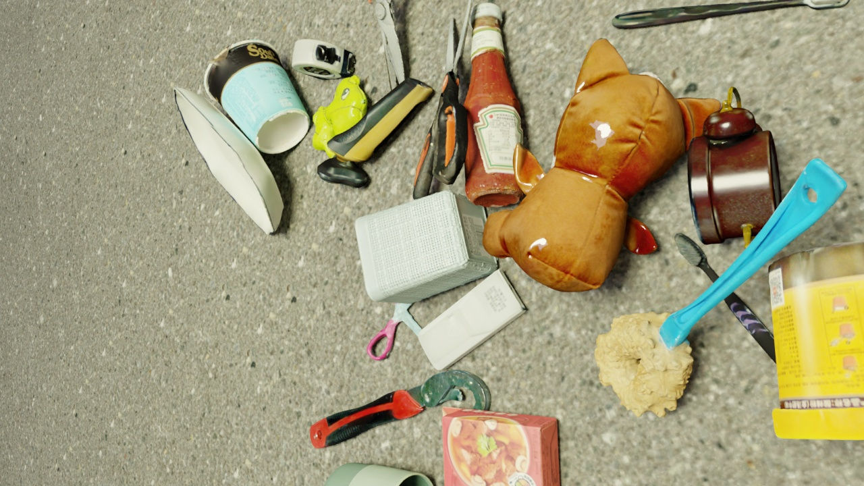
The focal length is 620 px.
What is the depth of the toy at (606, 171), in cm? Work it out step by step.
Opposite edges: (652, 75), (537, 282)
Actual size parallel to the image plane ≈ 19.8 cm
Apparent size = √((652 - 537)² + (282 - 75)²) = 237 px
Distance = focal length · actual size / apparent size = 620 · 19.8 / 237 = 51.8 cm
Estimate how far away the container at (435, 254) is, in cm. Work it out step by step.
Opposite edges: (359, 256), (486, 214)
Actual size parallel to the image plane ≈ 13.5 cm
Apparent size = √((486 - 359)² + (256 - 214)²) = 134 px
Distance = focal length · actual size / apparent size = 620 · 13.5 / 134 = 62.5 cm
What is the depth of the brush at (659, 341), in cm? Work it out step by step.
Opposite edges: (836, 172), (616, 393)
Actual size parallel to the image plane ≈ 22.3 cm
Apparent size = √((836 - 616)² + (393 - 172)²) = 312 px
Distance = focal length · actual size / apparent size = 620 · 22.3 / 312 = 44.3 cm
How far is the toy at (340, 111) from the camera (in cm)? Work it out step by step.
Opposite edges: (360, 79), (312, 146)
Actual size parallel to the image plane ≈ 10.1 cm
Apparent size = √((360 - 312)² + (146 - 79)²) = 82 px
Distance = focal length · actual size / apparent size = 620 · 10.1 / 82 = 76.4 cm
